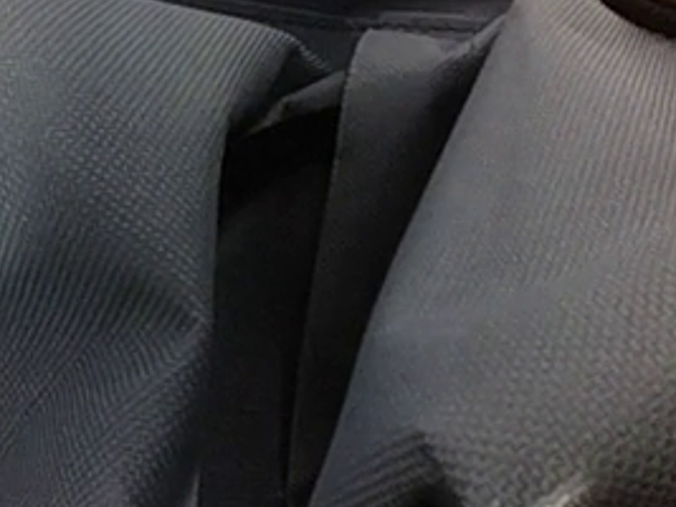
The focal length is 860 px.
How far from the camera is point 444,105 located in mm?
181

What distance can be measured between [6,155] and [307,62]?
2.86 inches

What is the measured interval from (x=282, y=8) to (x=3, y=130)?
0.07 metres

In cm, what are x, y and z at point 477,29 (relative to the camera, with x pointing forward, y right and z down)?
(19.2, 3.2, -5.1)

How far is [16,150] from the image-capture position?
0.12 meters

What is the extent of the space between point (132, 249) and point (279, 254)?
0.162 feet

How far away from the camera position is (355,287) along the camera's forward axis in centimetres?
17.8

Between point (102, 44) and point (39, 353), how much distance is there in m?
0.05

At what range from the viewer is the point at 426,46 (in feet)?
0.61

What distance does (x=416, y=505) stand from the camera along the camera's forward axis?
0.10 metres

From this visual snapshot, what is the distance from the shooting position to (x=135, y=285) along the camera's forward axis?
133 millimetres

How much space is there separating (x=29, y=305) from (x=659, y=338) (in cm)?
9.2

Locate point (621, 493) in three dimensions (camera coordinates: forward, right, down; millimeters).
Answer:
(88, 31, 26)

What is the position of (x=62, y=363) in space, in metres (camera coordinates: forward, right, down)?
(0.130, -0.043, 0.018)

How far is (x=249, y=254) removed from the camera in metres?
0.17

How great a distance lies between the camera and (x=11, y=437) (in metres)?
0.13

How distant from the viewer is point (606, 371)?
0.305 ft
